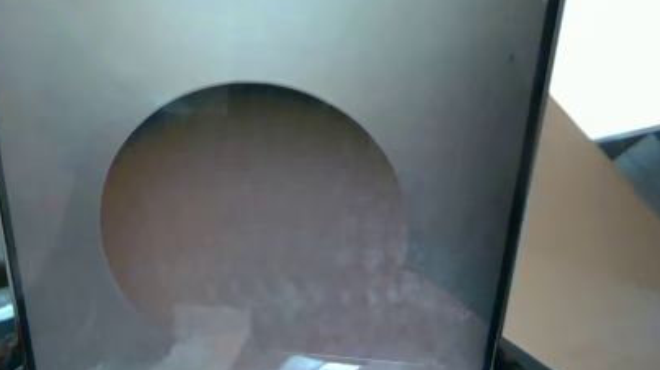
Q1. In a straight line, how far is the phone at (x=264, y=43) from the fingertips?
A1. about 57 millimeters

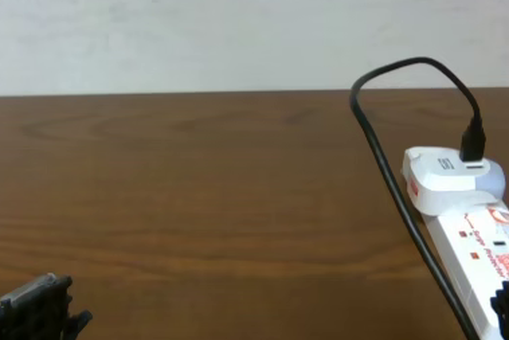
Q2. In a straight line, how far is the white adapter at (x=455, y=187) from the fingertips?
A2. about 278 millimeters

